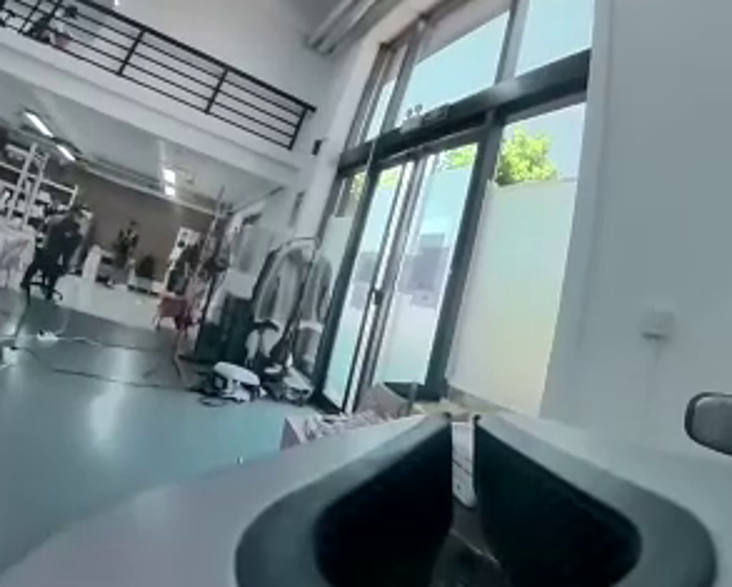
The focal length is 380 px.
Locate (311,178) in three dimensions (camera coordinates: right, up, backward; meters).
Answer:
(-0.694, 1.366, -4.486)

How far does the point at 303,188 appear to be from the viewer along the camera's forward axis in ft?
15.151

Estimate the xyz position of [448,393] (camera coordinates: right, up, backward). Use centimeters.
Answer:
(46.2, -59.2, -216.3)

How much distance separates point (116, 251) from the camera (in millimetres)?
5363

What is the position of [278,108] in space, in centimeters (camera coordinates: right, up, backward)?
(-135.4, 260.7, -512.5)

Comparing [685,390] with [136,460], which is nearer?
[685,390]

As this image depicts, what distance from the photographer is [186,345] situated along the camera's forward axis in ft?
13.955

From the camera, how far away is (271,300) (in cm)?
354.5

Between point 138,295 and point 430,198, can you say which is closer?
point 430,198

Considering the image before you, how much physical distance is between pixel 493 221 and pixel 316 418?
1.468 metres

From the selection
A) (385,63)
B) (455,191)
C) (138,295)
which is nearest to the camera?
(455,191)

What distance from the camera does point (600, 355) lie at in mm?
1107

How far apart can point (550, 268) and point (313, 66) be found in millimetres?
5111

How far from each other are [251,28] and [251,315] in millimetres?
4069

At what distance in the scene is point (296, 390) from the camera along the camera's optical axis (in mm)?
3470

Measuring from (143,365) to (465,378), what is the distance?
2.804 metres

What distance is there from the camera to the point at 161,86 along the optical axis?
443.1cm

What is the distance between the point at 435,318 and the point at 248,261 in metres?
3.451

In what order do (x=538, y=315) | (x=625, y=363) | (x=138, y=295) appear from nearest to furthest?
(x=625, y=363) < (x=538, y=315) < (x=138, y=295)

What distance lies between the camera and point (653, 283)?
980mm

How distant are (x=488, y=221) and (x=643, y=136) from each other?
117.1cm

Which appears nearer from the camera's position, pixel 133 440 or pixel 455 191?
pixel 133 440

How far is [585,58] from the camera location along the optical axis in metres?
1.575
